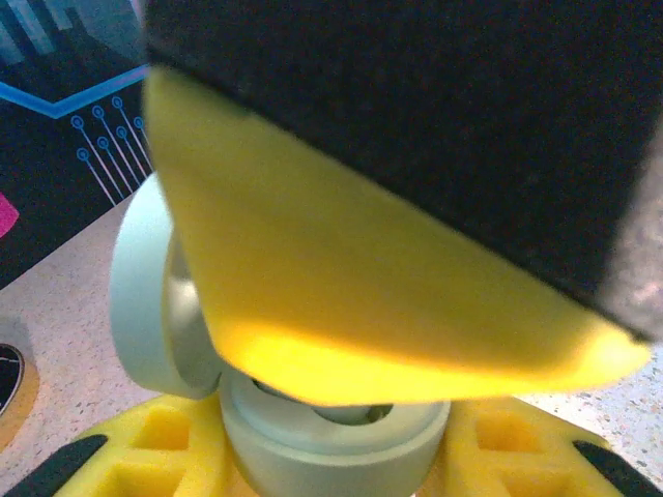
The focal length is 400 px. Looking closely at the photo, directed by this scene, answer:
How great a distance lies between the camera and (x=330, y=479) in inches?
2.11

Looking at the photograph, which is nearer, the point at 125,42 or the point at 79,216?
the point at 79,216

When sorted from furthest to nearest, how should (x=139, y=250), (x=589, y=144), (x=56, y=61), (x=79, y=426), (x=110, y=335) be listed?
(x=56, y=61)
(x=110, y=335)
(x=79, y=426)
(x=139, y=250)
(x=589, y=144)

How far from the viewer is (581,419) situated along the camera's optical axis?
226 millimetres

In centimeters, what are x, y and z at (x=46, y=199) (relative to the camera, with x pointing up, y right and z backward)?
(6.4, -37.3, -52.2)

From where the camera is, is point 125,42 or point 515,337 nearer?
point 515,337

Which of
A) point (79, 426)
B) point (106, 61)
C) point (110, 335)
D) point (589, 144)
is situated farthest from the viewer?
point (106, 61)

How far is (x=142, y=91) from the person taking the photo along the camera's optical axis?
2.097 ft

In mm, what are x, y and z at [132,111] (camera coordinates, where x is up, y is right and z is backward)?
(213, -311, -624)

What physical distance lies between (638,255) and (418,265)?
0.044 feet

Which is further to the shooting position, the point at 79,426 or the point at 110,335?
the point at 110,335

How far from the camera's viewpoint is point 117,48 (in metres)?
0.595

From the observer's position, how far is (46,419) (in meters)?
0.308

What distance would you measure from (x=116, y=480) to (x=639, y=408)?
0.272m

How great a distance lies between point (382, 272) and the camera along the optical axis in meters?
0.028

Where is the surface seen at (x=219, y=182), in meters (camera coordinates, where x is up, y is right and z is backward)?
(0.004, -0.008, -0.027)

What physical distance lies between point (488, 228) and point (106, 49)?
709 mm

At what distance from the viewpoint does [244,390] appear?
0.207 feet

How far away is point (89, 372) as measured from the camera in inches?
13.33

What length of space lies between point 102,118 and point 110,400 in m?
0.442

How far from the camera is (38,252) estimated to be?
0.519 m
